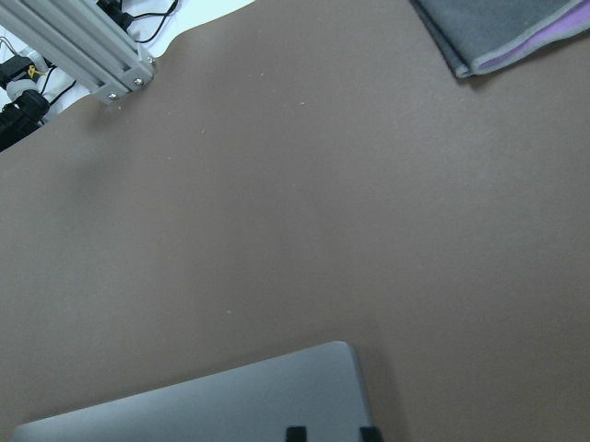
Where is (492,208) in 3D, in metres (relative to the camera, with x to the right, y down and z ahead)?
(0.129, -0.007, 0.281)

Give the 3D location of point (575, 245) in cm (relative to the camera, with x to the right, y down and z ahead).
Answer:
(16.8, 1.6, 25.6)

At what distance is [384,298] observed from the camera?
0.289m

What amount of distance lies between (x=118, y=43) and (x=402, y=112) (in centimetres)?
28.0

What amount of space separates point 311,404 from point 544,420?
5.31 inches

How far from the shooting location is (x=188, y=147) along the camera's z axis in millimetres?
401

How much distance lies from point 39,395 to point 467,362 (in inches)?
14.15

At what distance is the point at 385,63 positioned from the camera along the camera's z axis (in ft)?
1.143

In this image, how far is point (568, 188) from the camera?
26.7cm

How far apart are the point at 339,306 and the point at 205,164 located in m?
0.182

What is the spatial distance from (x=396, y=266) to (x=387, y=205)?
0.149 ft

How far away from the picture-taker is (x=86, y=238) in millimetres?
416

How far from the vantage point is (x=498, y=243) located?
0.273 m

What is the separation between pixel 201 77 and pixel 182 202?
0.435ft

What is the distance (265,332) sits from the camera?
0.314 meters

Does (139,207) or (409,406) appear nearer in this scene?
(409,406)

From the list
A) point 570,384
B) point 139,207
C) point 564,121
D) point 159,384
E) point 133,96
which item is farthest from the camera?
point 133,96

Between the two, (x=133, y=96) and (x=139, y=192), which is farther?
(x=133, y=96)

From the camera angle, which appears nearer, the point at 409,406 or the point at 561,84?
the point at 409,406

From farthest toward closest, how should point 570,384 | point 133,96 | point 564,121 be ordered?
1. point 133,96
2. point 564,121
3. point 570,384

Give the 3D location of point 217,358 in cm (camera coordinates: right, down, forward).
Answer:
(-6.0, 10.5, 32.2)

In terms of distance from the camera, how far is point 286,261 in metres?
0.326

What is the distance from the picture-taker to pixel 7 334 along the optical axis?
415 mm
